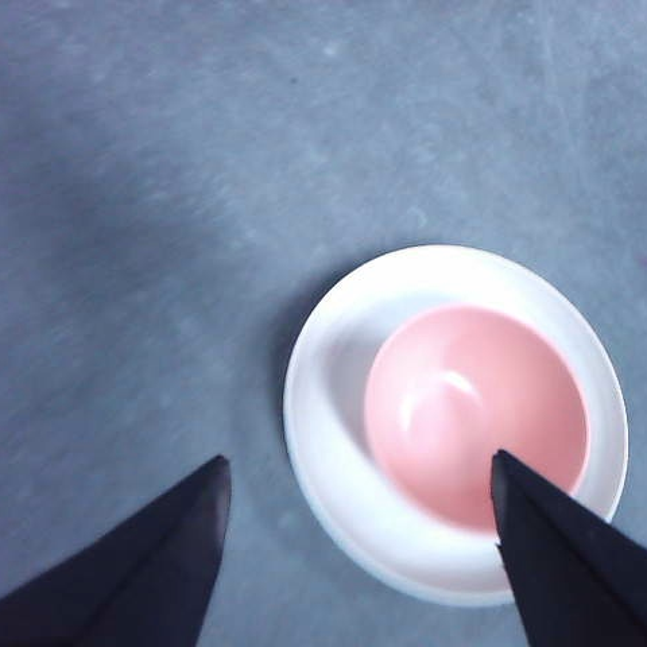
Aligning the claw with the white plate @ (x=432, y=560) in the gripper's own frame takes 1.4 inches to the right and 6.4 inches down.
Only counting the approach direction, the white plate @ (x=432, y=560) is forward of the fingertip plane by 6.2 inches.
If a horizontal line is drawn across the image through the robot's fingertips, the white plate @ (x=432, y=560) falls below it.
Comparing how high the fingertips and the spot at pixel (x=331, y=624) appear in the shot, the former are higher.
